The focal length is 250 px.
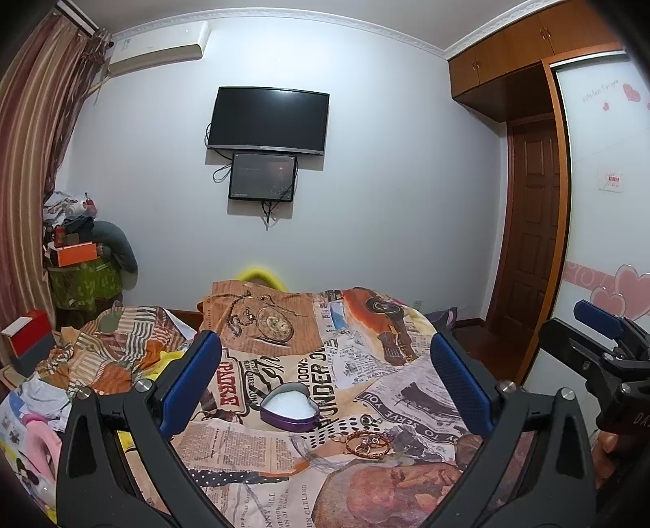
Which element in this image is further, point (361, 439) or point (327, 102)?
point (327, 102)

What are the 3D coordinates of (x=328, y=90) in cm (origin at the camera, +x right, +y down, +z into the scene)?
(1.5, -118.4, 143.1)

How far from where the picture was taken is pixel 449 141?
1686 millimetres

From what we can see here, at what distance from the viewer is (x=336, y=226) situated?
1.65 metres

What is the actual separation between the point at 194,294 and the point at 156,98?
4.812 feet

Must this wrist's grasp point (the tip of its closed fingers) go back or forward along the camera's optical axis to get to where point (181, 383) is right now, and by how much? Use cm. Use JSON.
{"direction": "back", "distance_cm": 6.0}

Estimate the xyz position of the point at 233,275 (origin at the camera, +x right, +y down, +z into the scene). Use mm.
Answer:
(-609, 92, 1568)

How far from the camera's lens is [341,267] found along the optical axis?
1.72 metres

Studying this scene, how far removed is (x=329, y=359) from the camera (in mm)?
566

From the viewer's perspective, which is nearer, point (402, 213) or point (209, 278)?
point (209, 278)

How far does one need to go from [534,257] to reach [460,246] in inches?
27.33

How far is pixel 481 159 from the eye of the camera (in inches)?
70.22

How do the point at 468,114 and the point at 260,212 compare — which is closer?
the point at 260,212

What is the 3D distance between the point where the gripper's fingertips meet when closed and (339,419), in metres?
0.32

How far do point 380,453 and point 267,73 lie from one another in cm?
193.6

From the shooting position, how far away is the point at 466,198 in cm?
182.0

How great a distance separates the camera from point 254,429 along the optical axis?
0.33m

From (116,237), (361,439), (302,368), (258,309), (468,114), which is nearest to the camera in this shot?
(361,439)

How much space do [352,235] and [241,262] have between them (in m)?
0.76

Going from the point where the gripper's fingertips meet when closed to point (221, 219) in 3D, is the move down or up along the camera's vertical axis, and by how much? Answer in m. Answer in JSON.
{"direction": "up", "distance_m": 0.308}

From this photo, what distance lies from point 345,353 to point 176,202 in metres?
1.43

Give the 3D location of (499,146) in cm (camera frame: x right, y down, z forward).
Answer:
(169.8, -112.8, 180.5)

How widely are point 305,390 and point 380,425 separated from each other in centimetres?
15.5

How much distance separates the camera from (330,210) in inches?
63.63

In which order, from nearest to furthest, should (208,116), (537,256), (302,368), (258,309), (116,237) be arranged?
(302,368)
(258,309)
(116,237)
(208,116)
(537,256)

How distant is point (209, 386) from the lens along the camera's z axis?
0.40 metres

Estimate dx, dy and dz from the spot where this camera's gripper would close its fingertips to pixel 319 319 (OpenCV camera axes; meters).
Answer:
(-0.022, 0.180, 0.787)
